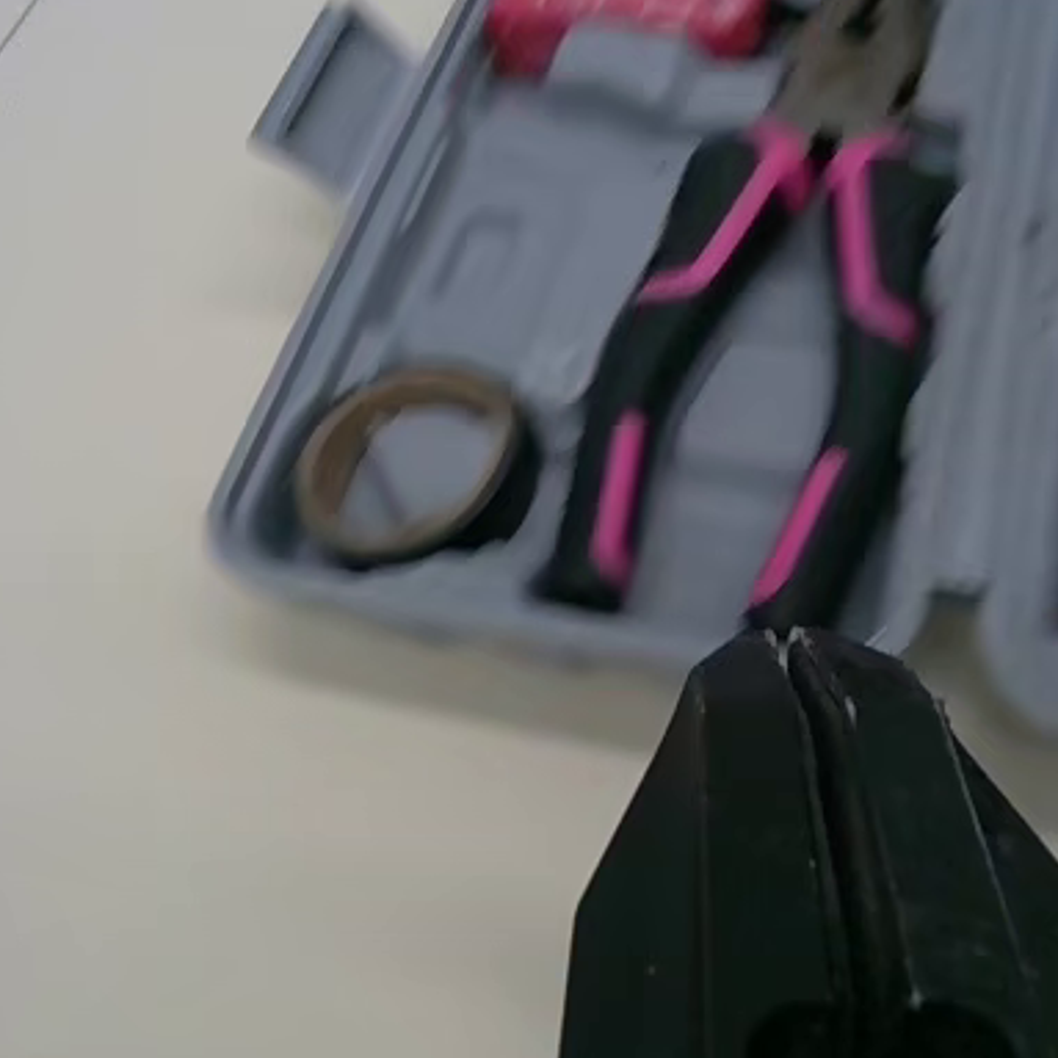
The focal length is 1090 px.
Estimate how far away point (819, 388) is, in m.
0.181
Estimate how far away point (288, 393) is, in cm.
19.5
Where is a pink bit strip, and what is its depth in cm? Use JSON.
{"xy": [783, 169], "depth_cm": 19.5}
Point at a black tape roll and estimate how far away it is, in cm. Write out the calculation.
Position in the image: (495, 504)
Endpoints: (295, 487), (536, 439)
Apparent size = sqrt((536 - 295)**2 + (487 - 439)**2) = 246 px
Real size ~ 4.3 cm
Distance from the camera = focal length * real size / apparent size = 1090 * 4.3 / 246 = 19.1 cm
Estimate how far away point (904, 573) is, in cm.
16.0
